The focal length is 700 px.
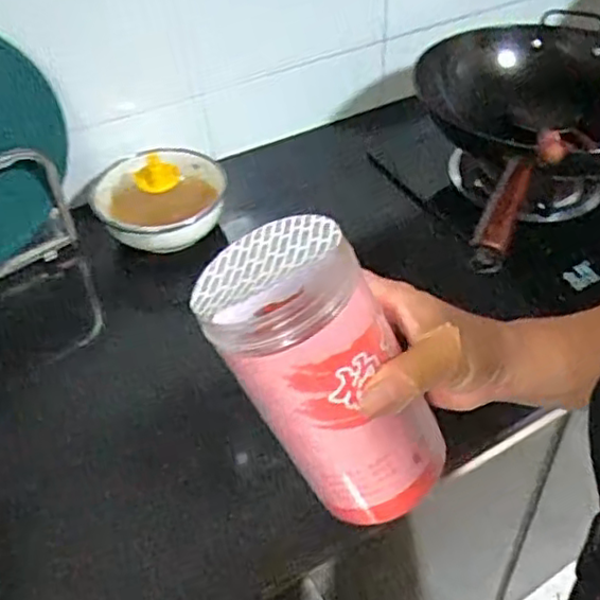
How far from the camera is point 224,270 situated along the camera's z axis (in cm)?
35.7

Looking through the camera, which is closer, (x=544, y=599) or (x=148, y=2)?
(x=148, y=2)

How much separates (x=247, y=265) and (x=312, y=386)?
0.069 m

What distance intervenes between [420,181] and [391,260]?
13.3 cm

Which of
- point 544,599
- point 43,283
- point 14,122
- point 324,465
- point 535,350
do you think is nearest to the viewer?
point 324,465

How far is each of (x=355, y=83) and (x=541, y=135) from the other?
314mm

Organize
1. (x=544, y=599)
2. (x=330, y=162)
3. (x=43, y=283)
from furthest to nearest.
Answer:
(x=544, y=599), (x=330, y=162), (x=43, y=283)

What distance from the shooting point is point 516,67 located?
923 mm

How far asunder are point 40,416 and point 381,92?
0.681 m

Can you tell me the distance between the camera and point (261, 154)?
1039mm

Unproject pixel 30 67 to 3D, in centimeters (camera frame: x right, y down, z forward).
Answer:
(-28.6, -24.8, 73.5)

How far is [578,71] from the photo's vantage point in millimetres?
926

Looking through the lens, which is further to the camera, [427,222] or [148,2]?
[427,222]

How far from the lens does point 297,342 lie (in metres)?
0.320

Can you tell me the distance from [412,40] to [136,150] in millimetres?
476

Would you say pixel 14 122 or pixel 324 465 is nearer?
pixel 324 465

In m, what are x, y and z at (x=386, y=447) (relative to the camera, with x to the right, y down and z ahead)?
(0.045, 0.076, 0.368)

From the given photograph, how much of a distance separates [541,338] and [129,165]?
2.072ft

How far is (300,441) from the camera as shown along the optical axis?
1.168 ft

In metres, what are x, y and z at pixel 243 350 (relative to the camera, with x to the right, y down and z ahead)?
(-0.026, 0.022, 0.325)

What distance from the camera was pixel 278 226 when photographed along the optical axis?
367 mm

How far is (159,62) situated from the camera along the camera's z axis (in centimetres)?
104.6

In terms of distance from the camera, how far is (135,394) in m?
0.949
